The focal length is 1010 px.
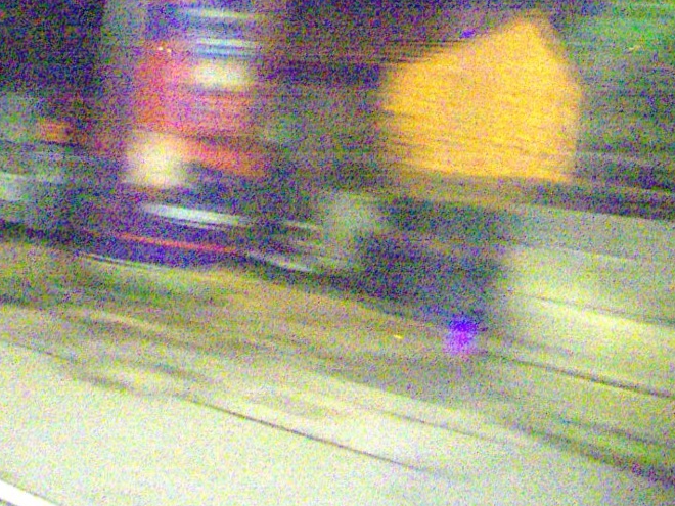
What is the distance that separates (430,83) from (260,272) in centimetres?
385

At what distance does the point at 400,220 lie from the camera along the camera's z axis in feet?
40.8

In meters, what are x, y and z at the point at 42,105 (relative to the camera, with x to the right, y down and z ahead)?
(-3.77, -1.85, 13.40)

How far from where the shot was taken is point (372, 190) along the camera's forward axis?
41.3 ft

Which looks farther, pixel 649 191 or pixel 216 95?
pixel 216 95

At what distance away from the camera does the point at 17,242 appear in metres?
12.8

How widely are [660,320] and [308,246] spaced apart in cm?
846

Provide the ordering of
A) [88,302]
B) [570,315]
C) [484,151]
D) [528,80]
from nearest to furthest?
[528,80], [570,315], [88,302], [484,151]

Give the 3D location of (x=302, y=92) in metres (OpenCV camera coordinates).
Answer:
(-0.49, -2.24, 14.57)

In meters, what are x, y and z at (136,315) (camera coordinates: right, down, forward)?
(-1.64, 0.48, 8.67)

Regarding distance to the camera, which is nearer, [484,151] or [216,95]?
[216,95]

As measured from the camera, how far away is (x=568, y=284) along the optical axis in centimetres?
581

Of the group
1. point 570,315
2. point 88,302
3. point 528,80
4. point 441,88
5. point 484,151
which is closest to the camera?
point 528,80

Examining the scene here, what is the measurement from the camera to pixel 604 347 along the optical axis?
18.6 ft

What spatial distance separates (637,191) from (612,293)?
63cm

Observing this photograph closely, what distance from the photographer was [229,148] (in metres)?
9.23

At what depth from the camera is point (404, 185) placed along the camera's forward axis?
13189mm

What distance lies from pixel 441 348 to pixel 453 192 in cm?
472

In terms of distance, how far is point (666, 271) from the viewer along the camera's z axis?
545 centimetres

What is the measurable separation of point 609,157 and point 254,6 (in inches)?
161

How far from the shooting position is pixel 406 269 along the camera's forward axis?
37.8ft

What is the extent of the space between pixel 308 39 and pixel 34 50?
5706 mm

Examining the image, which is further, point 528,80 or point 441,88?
point 441,88
